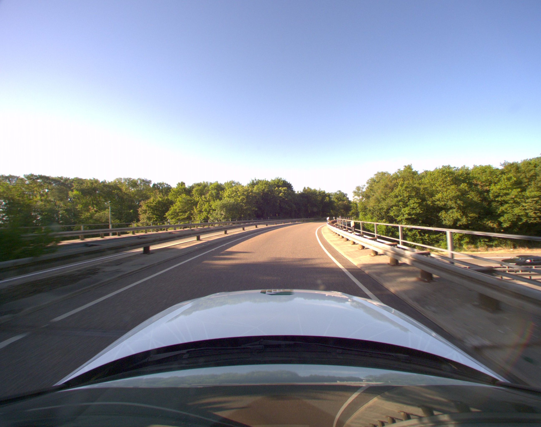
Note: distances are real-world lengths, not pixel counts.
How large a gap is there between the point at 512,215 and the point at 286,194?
45.7 meters

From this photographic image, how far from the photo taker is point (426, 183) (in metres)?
42.1

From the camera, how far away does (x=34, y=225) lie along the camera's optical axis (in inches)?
155

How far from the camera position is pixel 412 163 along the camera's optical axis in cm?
5854

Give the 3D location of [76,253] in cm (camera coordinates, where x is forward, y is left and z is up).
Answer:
(459, 448, -92)

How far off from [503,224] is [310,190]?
1850 inches

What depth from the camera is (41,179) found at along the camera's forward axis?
7995 centimetres

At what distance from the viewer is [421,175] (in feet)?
172

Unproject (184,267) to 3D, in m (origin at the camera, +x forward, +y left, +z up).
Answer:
(5.89, 2.62, -1.59)

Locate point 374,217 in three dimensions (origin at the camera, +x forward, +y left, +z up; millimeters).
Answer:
(43165, -21471, -1013)

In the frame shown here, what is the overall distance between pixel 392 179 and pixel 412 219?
1261 cm

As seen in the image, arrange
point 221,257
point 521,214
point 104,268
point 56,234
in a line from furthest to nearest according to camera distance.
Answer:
1. point 521,214
2. point 221,257
3. point 104,268
4. point 56,234

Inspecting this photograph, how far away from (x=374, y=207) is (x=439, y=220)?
12.6 meters

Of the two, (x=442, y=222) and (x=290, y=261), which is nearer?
(x=290, y=261)

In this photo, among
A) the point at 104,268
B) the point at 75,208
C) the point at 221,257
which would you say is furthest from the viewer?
the point at 75,208

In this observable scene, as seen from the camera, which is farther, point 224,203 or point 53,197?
point 53,197

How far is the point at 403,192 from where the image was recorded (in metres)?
40.0

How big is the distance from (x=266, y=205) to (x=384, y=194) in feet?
89.0

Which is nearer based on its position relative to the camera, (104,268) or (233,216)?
(104,268)

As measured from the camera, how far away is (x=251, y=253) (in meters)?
8.16

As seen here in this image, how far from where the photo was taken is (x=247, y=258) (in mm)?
7092

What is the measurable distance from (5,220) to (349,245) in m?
10.1

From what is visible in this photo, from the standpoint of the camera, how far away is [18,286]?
404 centimetres
